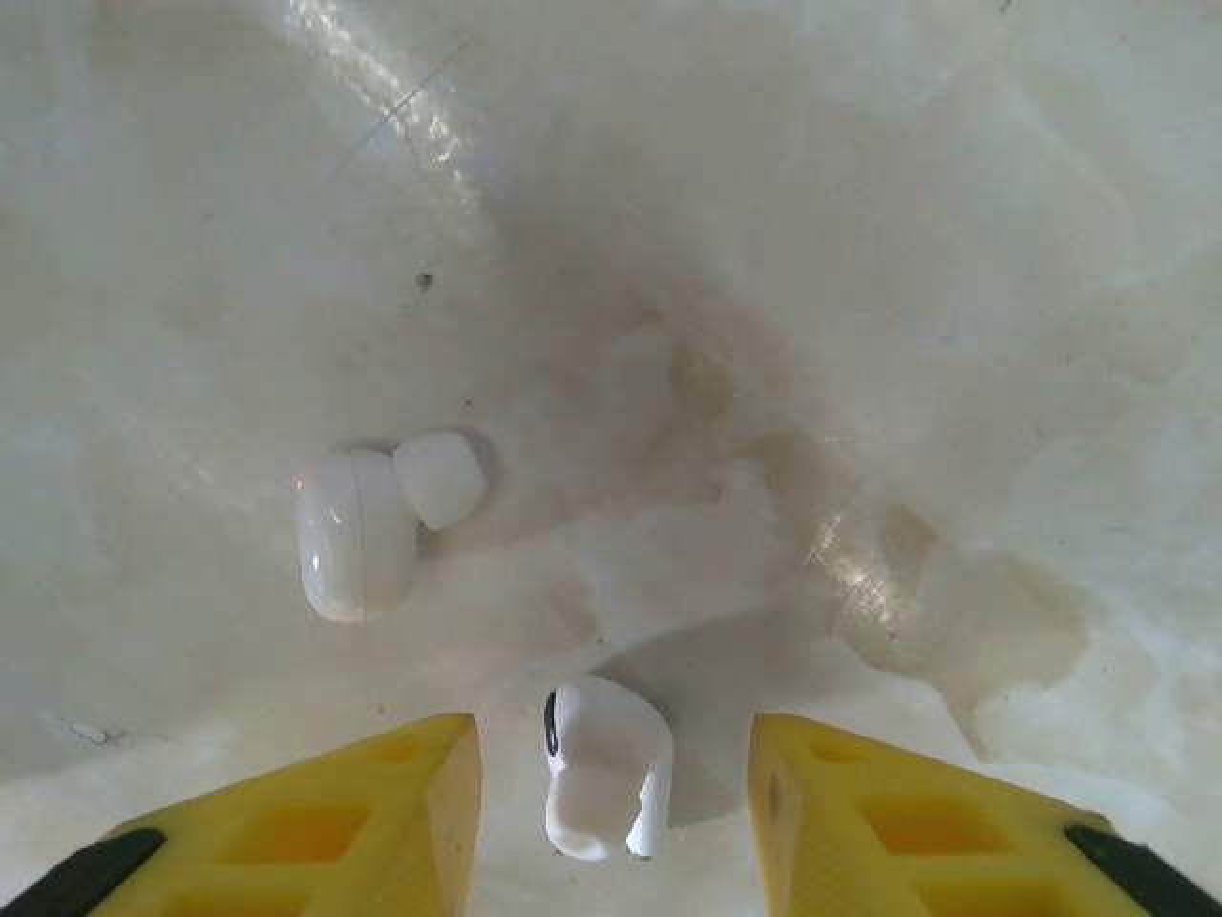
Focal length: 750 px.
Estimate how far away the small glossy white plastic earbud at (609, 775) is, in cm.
9.8
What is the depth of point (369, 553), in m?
0.09
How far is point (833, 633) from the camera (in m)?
0.11
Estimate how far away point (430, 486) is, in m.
0.09
